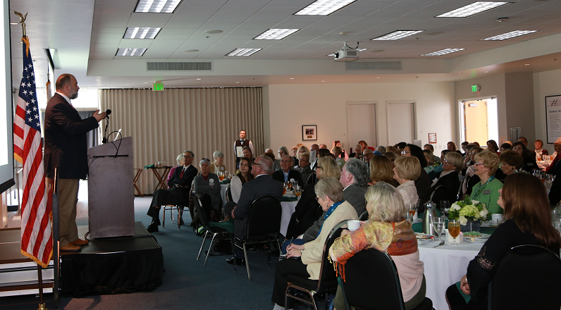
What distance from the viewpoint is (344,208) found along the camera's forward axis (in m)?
3.45

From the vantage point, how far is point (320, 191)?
3762mm

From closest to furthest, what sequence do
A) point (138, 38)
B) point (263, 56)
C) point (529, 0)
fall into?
1. point (529, 0)
2. point (138, 38)
3. point (263, 56)

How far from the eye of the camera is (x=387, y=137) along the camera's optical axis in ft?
52.6

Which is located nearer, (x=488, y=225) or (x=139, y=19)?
(x=488, y=225)

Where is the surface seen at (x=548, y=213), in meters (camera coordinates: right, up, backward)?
(1.44, -0.31, -2.52)

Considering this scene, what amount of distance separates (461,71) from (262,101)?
615cm

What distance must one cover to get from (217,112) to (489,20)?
28.1 feet

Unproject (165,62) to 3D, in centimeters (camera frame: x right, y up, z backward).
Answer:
(-294, 238, -1200)

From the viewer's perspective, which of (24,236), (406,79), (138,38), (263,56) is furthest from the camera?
(406,79)

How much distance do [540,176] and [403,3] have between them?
3337 mm

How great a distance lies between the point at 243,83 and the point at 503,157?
31.0 ft

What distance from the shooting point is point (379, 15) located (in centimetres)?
827

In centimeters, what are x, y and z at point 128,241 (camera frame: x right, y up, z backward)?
(-173, -98, -533)

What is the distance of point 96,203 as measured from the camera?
5.29 meters

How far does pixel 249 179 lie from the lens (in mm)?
7172

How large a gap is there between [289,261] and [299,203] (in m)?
1.49

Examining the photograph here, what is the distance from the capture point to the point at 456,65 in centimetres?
1375

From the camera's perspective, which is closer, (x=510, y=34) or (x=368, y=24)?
(x=368, y=24)

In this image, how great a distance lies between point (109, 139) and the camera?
48.3 ft

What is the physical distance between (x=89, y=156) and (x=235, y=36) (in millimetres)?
5160

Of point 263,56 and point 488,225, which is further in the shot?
point 263,56

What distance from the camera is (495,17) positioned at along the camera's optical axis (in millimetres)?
8766
